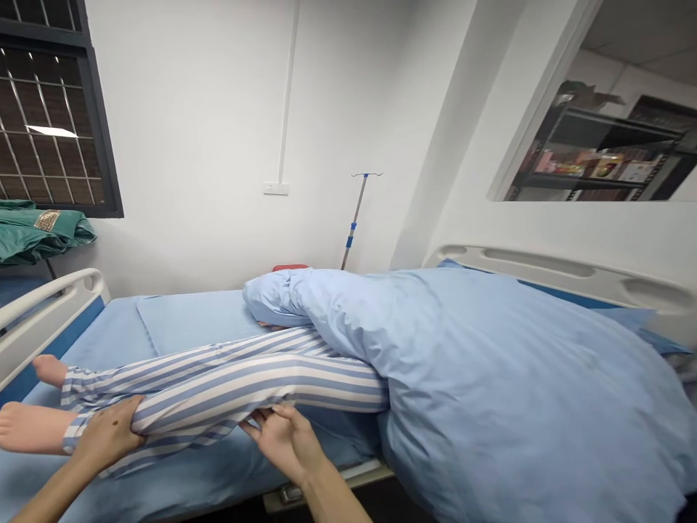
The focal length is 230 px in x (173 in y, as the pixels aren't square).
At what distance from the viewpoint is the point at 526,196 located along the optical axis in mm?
2383

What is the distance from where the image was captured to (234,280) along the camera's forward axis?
156.8 centimetres

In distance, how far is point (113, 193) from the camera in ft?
2.971

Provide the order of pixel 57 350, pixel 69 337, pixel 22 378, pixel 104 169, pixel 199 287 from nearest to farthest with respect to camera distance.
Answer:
pixel 22 378, pixel 57 350, pixel 69 337, pixel 104 169, pixel 199 287

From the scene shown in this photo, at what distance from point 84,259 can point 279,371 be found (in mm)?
1597

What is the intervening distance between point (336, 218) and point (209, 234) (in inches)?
36.72

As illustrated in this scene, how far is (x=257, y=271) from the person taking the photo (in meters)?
1.635

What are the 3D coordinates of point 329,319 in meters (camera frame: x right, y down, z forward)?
(-0.052, 0.201, 0.620)

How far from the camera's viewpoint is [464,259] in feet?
5.334

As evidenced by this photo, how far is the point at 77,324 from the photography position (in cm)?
51.7

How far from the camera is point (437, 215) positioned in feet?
5.846

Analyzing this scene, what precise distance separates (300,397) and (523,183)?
242.0 cm

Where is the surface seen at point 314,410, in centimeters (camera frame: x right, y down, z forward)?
(-8.1, 46.5, 54.8)

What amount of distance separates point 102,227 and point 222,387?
4.931 feet

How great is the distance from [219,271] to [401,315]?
1.381 meters

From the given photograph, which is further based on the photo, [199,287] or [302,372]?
[199,287]

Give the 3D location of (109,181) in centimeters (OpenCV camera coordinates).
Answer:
(-131.5, -62.1, 88.8)

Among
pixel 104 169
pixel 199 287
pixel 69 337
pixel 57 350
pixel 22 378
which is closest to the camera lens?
pixel 22 378

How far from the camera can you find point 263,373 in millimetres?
343

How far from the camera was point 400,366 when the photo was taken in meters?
0.476

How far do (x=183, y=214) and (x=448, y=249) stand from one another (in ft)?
5.759

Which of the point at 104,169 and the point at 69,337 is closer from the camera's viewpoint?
the point at 69,337
